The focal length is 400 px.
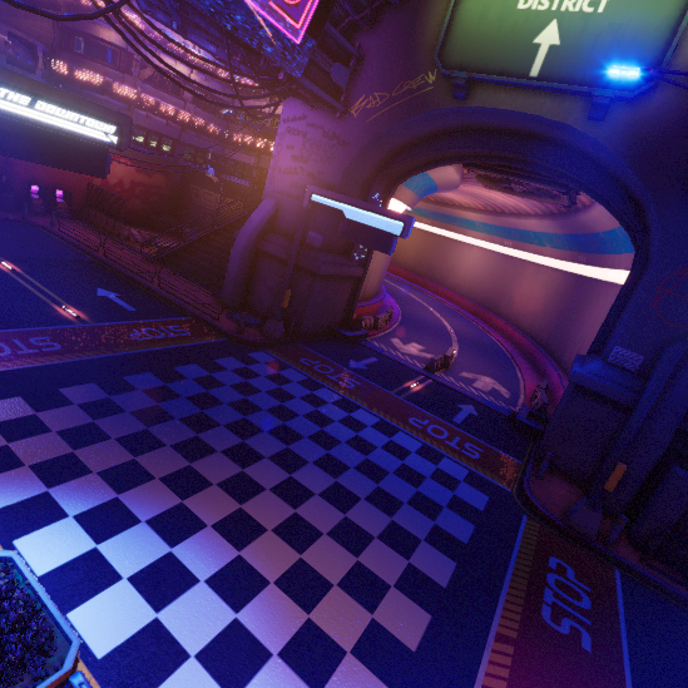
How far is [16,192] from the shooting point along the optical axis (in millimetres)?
28117

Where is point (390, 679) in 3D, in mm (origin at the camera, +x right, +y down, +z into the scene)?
(783, 5636, 6677)

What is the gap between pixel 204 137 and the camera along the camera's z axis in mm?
38359

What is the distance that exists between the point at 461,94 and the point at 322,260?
29.8 feet

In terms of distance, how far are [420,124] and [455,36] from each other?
3.33 metres

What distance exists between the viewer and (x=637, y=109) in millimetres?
13292

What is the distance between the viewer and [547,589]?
969 cm

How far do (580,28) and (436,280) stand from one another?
141 ft

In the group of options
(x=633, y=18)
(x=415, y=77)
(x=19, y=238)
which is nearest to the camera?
(x=633, y=18)

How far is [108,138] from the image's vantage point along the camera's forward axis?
402 inches

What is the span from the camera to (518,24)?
1423 centimetres

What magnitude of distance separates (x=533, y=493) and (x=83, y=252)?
26.5 metres

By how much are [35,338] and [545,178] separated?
2257 centimetres

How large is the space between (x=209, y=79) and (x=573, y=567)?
142 ft

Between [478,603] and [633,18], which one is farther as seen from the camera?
[633,18]

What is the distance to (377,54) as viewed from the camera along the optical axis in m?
17.6

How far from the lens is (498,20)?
47.7ft

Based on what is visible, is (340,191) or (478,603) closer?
(478,603)

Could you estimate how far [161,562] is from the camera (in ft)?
24.3

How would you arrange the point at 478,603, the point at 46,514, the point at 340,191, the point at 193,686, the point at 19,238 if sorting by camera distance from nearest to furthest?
the point at 193,686 < the point at 46,514 < the point at 478,603 < the point at 340,191 < the point at 19,238

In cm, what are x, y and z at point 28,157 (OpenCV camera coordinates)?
(-704, -416, 902)

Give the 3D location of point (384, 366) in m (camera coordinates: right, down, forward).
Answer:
(2.15, 1.21, 21.29)

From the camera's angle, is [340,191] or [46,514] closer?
[46,514]
